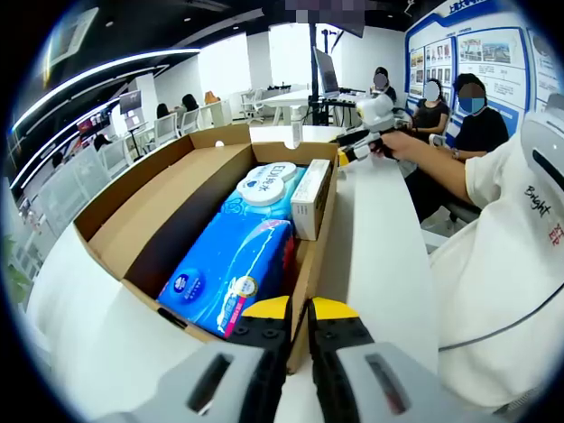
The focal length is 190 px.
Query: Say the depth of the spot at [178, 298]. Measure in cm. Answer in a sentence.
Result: From the viewpoint of this photo, the spot at [178, 298] is 14.4cm away.
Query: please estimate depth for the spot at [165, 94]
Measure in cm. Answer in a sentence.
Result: The spot at [165, 94] sits 414.5cm from the camera.
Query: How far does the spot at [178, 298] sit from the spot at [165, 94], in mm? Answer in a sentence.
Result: The segment joining the spot at [165, 94] and the spot at [178, 298] has a length of 6453mm.
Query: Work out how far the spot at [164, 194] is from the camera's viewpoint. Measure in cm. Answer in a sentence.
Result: In camera coordinates, the spot at [164, 194] has a depth of 22.9cm.
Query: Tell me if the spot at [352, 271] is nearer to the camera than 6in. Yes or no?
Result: no
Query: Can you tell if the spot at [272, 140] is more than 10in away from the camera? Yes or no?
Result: yes
